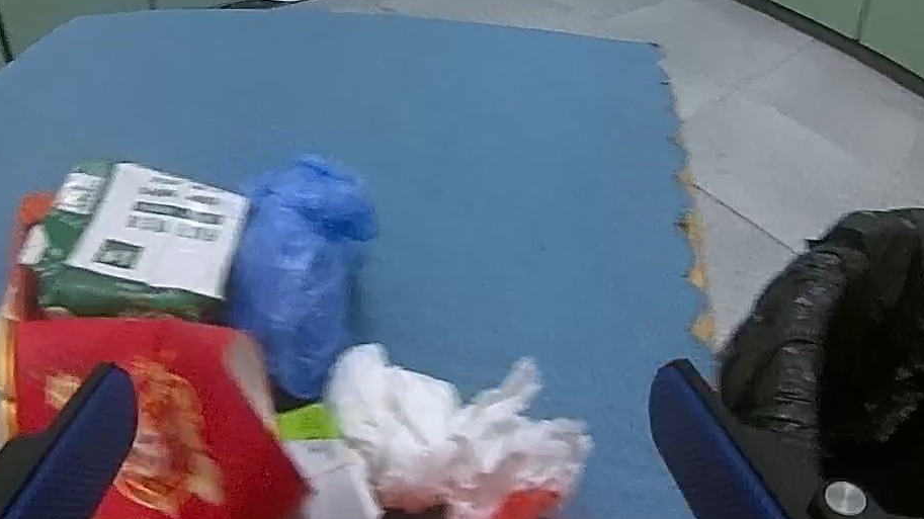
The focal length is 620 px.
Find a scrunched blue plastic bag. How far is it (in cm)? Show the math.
Location: (311, 217)
Edges: (235, 258), (350, 287)
Apparent span = sqrt((350 - 235)**2 + (287 - 258)**2) = 119 px
True span ~ 4.2 cm
Distance = focal length * true span / apparent span = 620 * 4.2 / 119 = 21.9 cm
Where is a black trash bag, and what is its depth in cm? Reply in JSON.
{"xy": [918, 354], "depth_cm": 26.9}
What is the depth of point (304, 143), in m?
0.364
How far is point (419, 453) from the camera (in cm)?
16.9
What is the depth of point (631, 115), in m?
0.377
